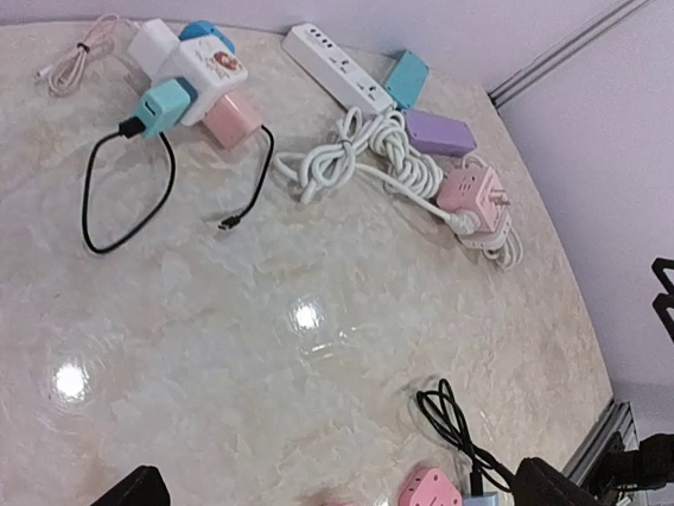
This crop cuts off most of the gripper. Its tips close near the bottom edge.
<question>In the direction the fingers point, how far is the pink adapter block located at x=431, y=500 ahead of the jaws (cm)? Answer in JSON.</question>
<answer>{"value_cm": 16.6}</answer>
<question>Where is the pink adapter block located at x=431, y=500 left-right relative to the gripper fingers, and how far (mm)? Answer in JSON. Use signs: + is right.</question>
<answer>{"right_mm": 93}</answer>
